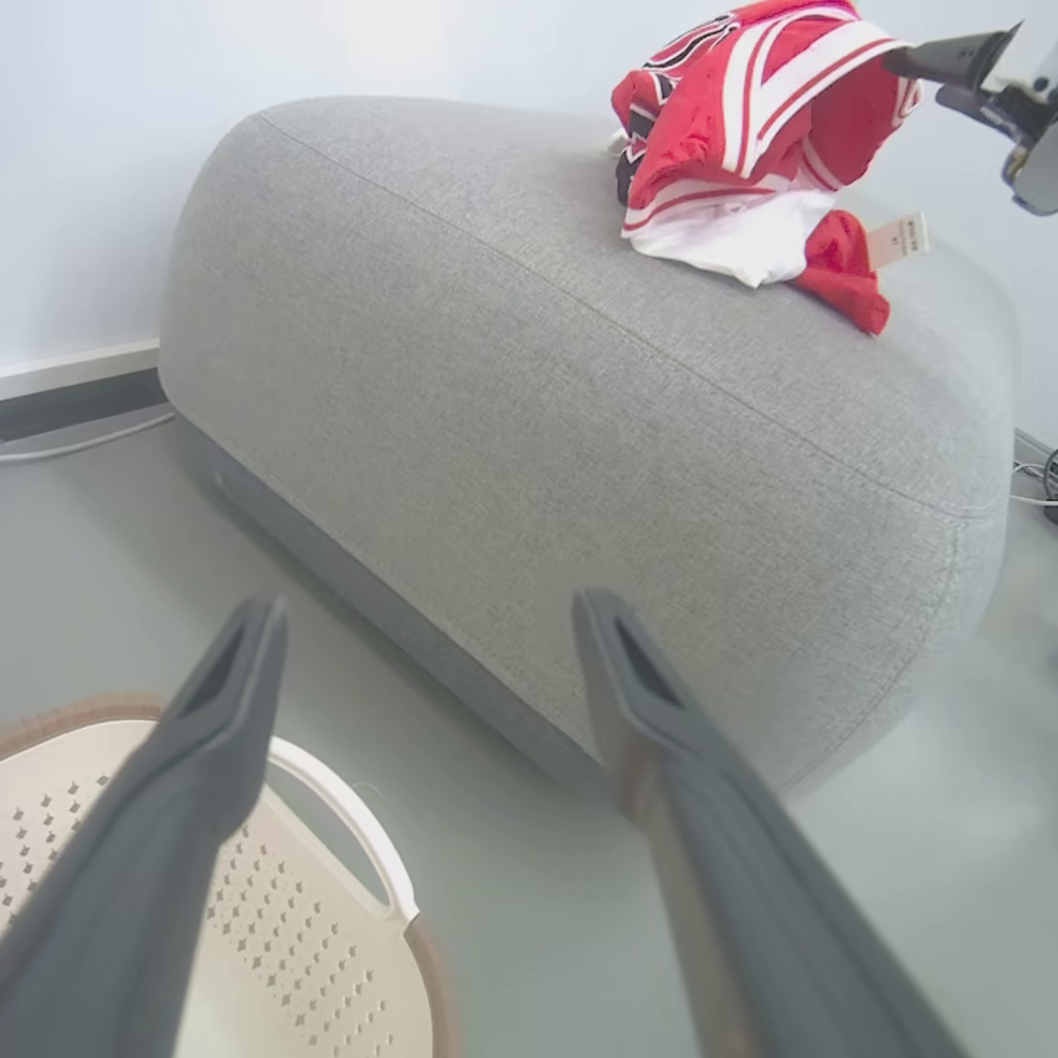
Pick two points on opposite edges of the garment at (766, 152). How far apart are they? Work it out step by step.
Actual size ≈ 12.9 cm
Endpoints: (627, 133), (865, 167)
Apparent size = √((865 - 627)² + (167 - 133)²) = 240 px
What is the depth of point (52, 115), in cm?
48.9
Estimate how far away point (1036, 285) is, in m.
1.208
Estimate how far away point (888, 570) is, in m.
0.320
